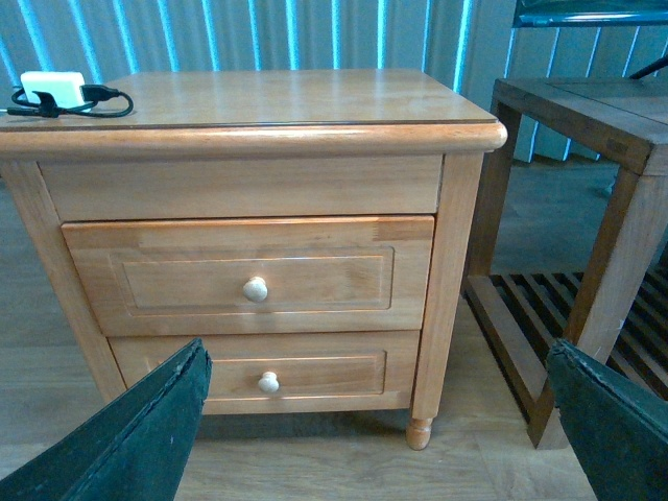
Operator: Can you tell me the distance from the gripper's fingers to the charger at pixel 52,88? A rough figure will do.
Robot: about 17 in
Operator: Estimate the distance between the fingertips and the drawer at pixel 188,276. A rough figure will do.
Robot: about 14 in
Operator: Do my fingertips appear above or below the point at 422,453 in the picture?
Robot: above
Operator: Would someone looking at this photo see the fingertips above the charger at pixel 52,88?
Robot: no
